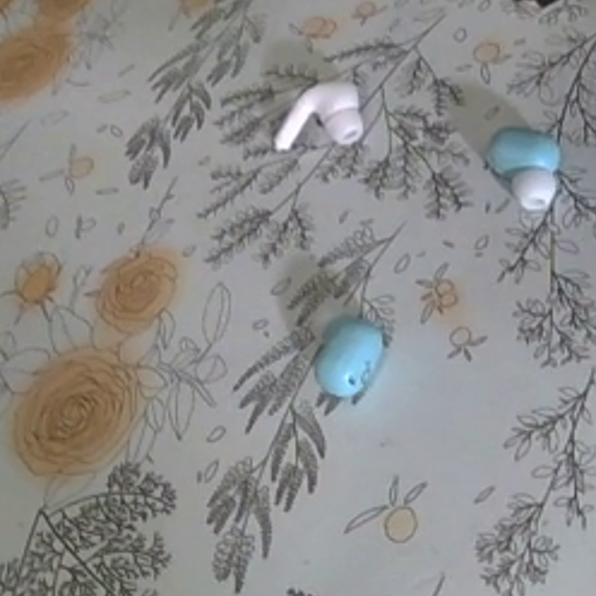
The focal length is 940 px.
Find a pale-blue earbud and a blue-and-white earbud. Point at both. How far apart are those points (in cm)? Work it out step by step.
Pale-blue earbud: at (347, 354), depth ≈ 24.2 cm
Blue-and-white earbud: at (525, 159), depth ≈ 27.0 cm
Difference in the image plane ≈ 7.2 cm
Depth difference = 27.0 - 24.2 = 2.8 cm
Distance = sqrt(difference in the image plane^2 + depth difference^2) = sqrt(7.2^2 + 2.8^2) = 7.7 cm
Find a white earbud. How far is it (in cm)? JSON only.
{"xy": [323, 111], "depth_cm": 30.6}
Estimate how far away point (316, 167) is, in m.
0.31
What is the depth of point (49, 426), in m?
0.27
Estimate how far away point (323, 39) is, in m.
0.34
